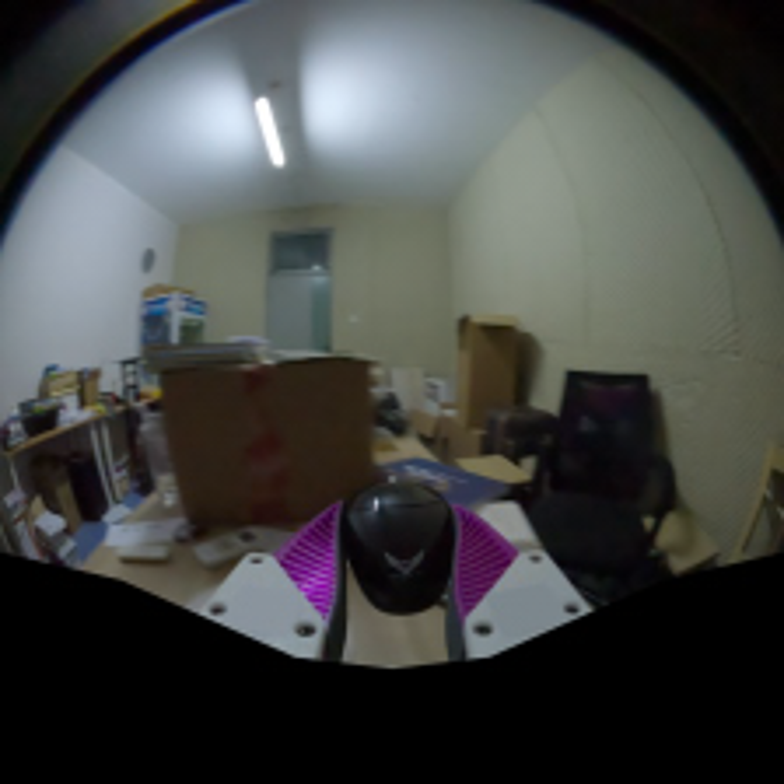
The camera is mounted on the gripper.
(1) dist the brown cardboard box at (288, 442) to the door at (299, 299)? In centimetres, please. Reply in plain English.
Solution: Roughly 359.0 centimeters in a straight line.
